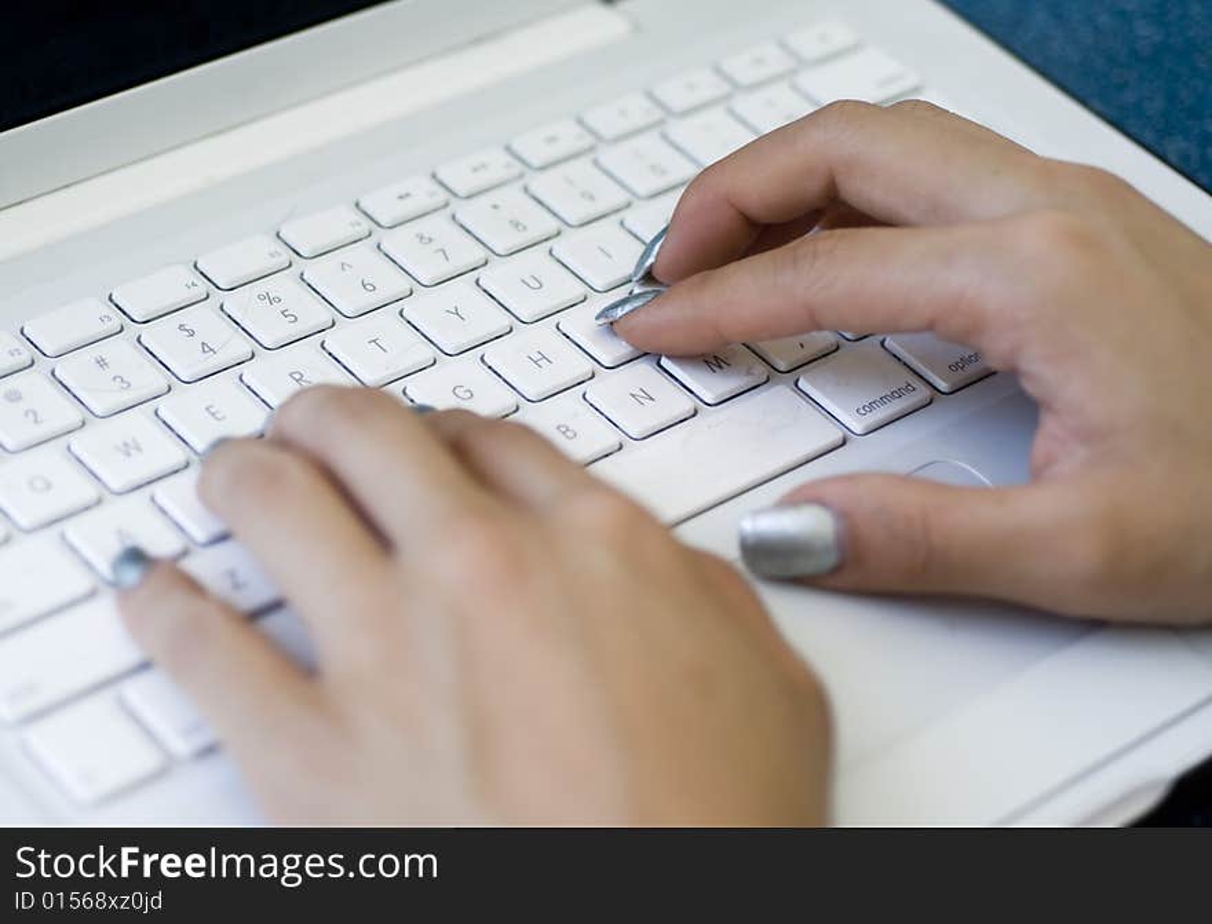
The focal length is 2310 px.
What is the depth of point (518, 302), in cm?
44.6
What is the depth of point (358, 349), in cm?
43.3
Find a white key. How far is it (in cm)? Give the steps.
Position in the image: (721, 453)
Opposite edges: (616, 486), (825, 420)
Size in the image = sqrt((825 - 616)**2 + (486 - 420)**2) = 219 px
Actual size ~ 4.0 cm
Distance from the camera = focal length * actual size / size in the image = 2310 * 4.0 / 219 = 42.2 cm
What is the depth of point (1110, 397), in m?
0.395
